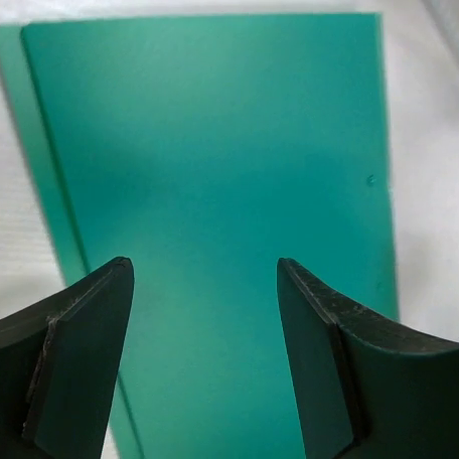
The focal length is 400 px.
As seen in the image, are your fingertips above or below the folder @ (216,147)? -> Below
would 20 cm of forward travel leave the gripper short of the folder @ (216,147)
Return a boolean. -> False
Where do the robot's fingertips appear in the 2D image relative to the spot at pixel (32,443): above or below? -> Above
